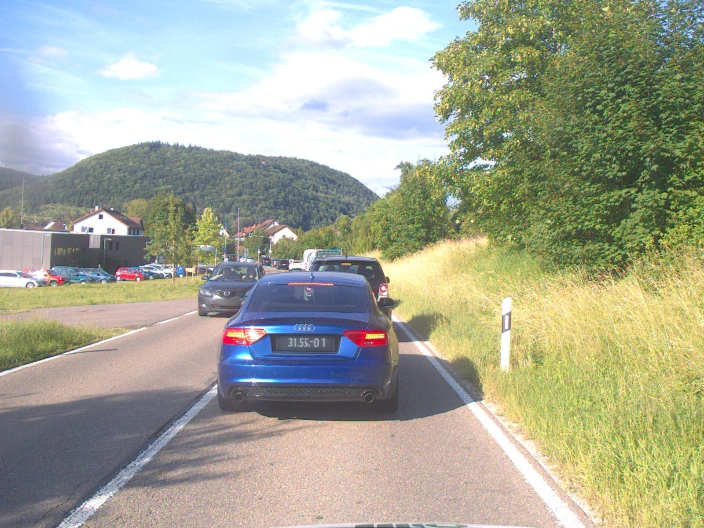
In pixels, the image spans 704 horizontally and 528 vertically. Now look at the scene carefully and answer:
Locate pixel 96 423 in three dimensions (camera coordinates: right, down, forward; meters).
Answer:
(-2.38, 1.41, 6.69)

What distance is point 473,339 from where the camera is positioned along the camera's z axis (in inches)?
487

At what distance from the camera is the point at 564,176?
18.2 metres

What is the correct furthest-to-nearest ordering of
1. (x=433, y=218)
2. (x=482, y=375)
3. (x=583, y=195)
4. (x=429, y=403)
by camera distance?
(x=433, y=218), (x=583, y=195), (x=482, y=375), (x=429, y=403)

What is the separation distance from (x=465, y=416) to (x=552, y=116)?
455 inches

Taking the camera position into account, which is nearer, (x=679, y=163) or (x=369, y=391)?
(x=369, y=391)

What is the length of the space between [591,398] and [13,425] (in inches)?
215

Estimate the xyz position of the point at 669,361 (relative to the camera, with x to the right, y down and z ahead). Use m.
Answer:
(3.61, 1.05, 7.96)

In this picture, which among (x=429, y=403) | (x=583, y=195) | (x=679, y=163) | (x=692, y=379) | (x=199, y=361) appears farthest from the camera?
(x=583, y=195)

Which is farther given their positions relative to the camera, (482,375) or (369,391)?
(482,375)

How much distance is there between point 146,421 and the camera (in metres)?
6.84

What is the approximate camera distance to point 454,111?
24.3 m

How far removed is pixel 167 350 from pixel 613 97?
11.3 m

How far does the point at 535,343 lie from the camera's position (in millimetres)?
10422

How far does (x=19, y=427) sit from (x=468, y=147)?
73.2 feet

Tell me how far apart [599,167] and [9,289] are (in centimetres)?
4538

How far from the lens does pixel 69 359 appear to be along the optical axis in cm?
1088

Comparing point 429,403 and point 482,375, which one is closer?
point 429,403

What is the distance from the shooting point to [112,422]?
6690 mm

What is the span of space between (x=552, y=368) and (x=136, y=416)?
5.15 m

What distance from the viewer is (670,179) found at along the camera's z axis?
15.8 m

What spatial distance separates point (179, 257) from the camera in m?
58.9

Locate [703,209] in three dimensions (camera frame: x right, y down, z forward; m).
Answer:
(7.80, -1.15, 15.53)
